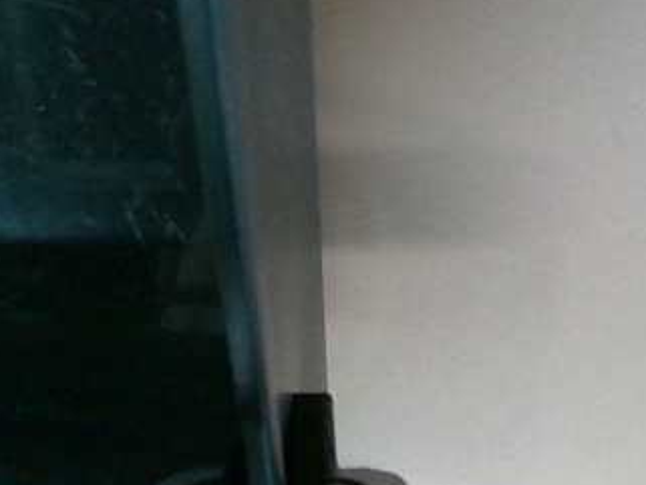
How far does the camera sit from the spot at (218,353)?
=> 22cm
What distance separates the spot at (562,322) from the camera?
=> 26cm
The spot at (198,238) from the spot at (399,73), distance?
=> 7cm
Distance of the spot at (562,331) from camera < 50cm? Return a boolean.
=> True
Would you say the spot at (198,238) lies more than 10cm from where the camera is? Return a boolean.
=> True
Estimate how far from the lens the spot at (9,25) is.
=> 20cm
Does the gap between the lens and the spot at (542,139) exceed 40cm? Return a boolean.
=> False
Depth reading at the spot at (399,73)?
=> 22cm
